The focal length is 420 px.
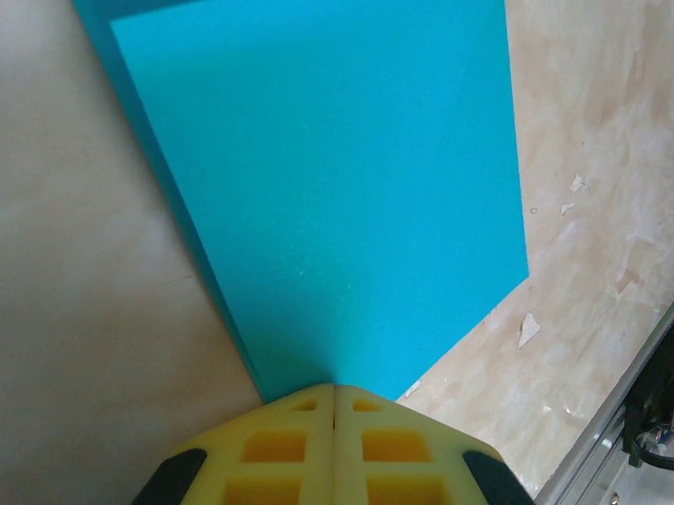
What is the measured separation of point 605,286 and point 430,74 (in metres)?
0.160

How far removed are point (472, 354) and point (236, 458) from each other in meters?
0.089

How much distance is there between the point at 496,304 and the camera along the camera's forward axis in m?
0.132

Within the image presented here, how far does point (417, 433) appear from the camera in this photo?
0.232 feet

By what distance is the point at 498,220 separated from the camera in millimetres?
120

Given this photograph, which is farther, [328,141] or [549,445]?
[549,445]

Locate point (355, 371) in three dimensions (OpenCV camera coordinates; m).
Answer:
(0.006, 0.027, 0.096)

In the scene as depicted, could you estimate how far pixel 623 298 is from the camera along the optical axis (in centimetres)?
21.6

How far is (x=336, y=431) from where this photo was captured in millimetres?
70

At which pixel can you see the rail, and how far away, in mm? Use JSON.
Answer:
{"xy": [621, 422], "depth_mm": 267}

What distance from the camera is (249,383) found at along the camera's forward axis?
0.264ft

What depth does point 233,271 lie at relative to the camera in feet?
0.231

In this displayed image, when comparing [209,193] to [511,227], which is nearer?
[209,193]

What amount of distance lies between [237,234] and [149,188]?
0.015 metres

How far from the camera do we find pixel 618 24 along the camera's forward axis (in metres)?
0.147

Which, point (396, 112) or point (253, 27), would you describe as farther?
point (396, 112)

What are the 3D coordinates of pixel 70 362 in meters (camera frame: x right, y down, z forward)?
(-0.038, 0.016, 0.060)

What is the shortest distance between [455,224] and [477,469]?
63 millimetres
